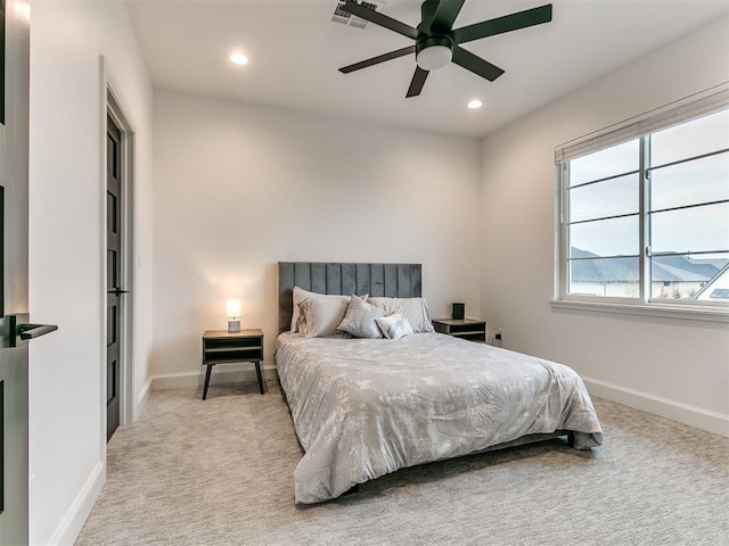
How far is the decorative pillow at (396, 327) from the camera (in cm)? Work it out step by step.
Edge pixels: (380, 330), (408, 321)
Real span ~ 28.5 cm
Span in the image = sqrt((408 - 380)**2 + (330 - 321)**2) = 29 px
Focal length ~ 370 px
Distance = focal length * real span / span in the image = 370 * 28.5 / 29 = 363.6 cm
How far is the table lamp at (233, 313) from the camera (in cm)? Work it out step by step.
Edge pixels: (233, 298), (233, 333)
Real span ~ 34.8 cm
Span in the image = 333 - 298 = 35 px
Distance = focal length * real span / span in the image = 370 * 34.8 / 35 = 367.9 cm
